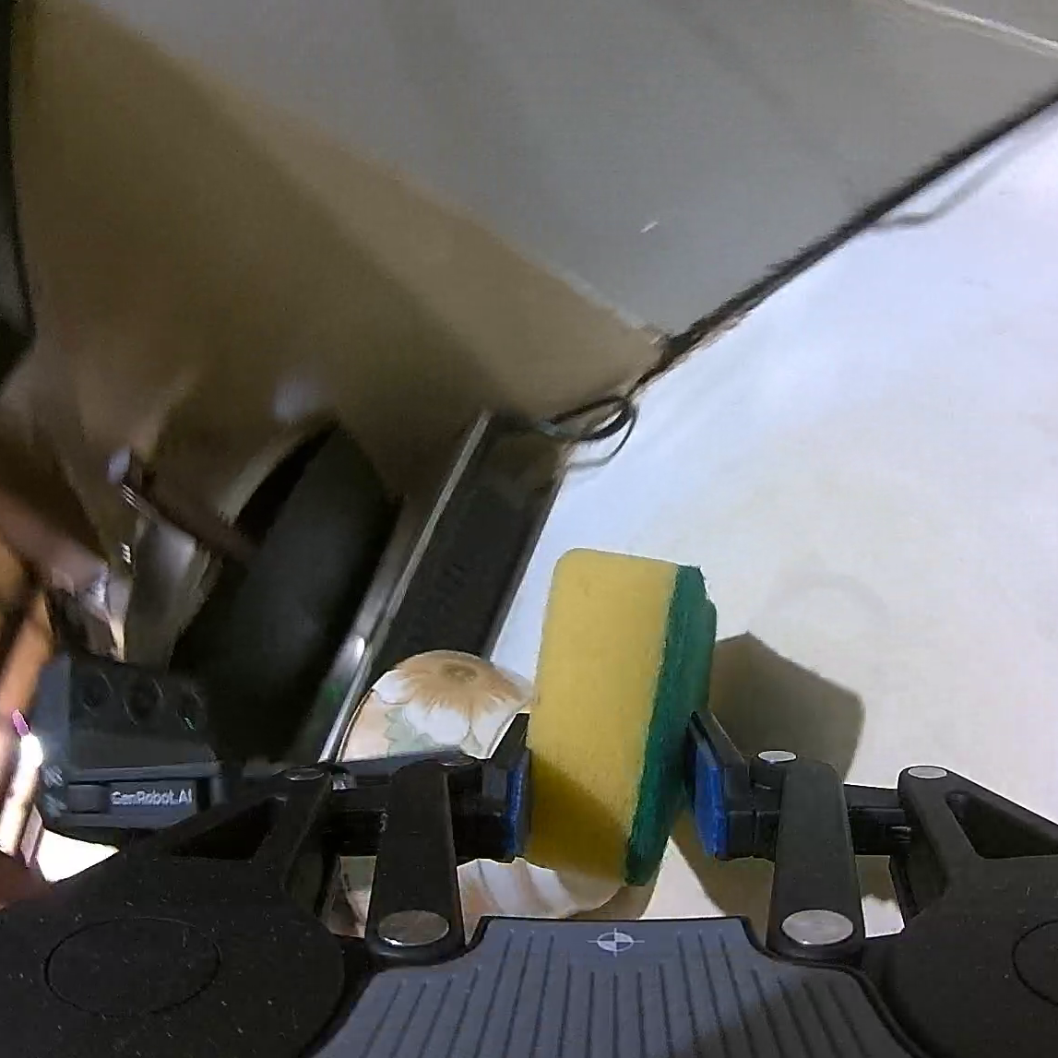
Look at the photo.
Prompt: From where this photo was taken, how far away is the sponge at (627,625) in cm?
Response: About 12.5 cm from the camera.

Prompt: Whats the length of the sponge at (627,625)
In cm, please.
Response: I'd guess 5.9 cm.

